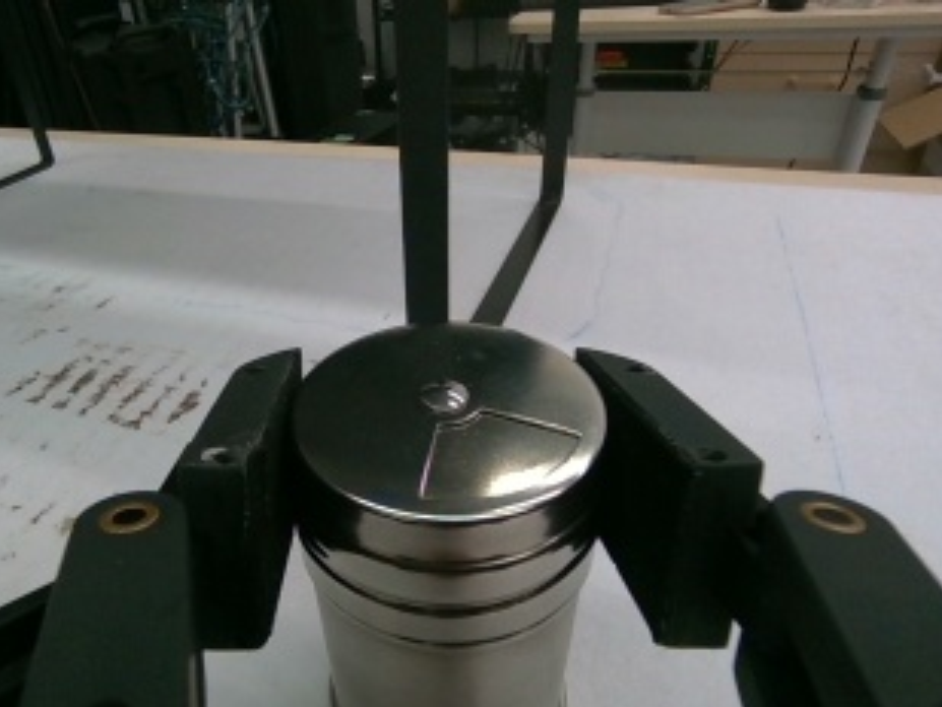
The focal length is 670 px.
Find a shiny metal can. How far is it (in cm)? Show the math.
Pixel: (446, 412)
Opposite edges: (300, 527), (589, 527)
Size in pixels = 589 - 300 = 289 px
True size ~ 3.1 cm
Depth = focal length * true size / size in pixels = 670 * 3.1 / 289 = 7.2 cm
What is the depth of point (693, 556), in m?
0.07
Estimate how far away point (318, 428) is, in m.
0.07
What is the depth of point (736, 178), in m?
0.36
